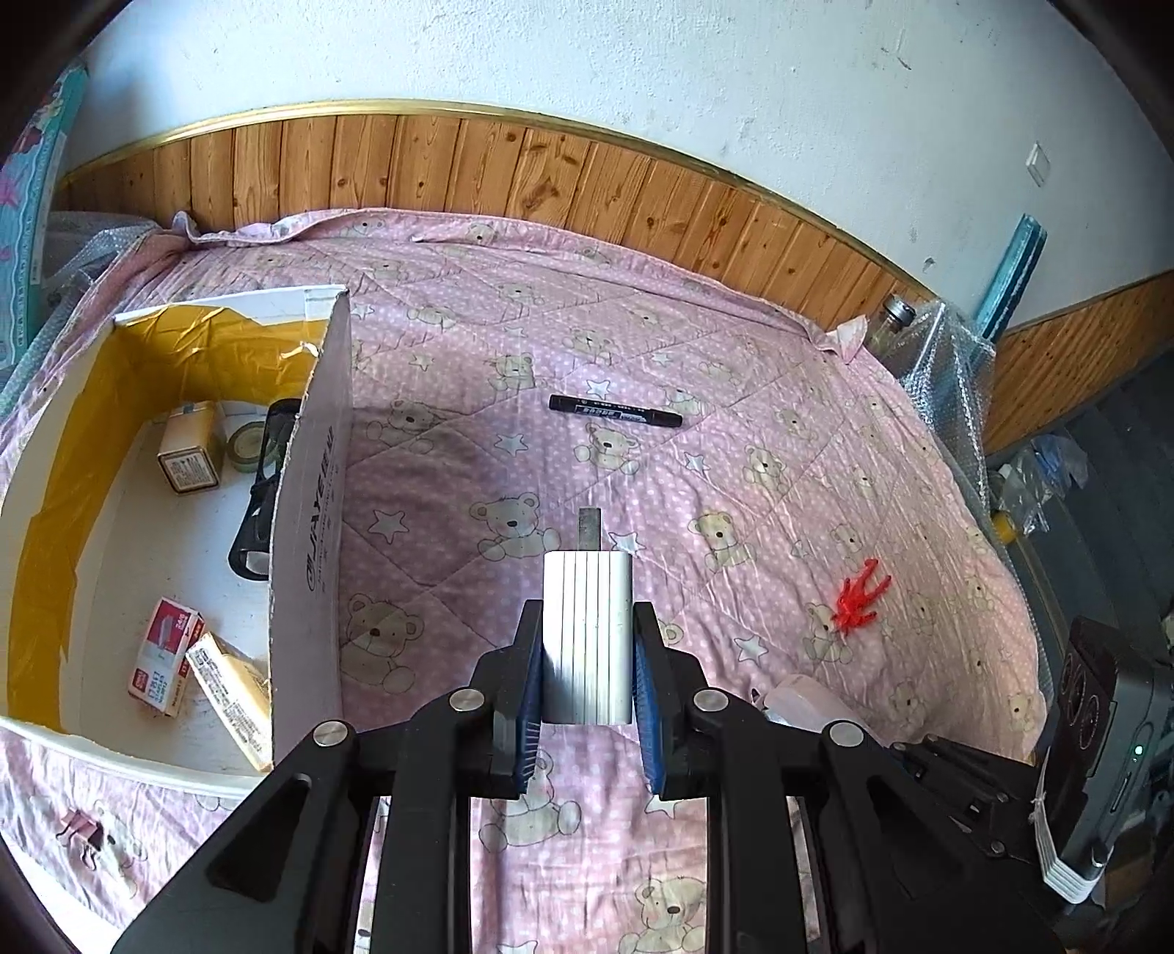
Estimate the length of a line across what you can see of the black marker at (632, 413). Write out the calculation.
Real span ≈ 13.6 cm
Opposite edges: (548, 401), (682, 421)
Span in the image = sqrt((682 - 548)^2 + (421 - 401)^2) = 135 px
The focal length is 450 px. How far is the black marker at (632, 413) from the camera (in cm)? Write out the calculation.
Distance from the camera = focal length * real span / span in the image = 450 * 13.6 / 135 = 45.3 cm
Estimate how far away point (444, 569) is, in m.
0.287
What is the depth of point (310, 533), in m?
0.189
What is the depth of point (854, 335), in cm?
71.2
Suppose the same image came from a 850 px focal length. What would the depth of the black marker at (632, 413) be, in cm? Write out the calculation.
Distance from the camera = focal length * real span / span in the image = 850 * 13.6 / 135 = 85.6 cm
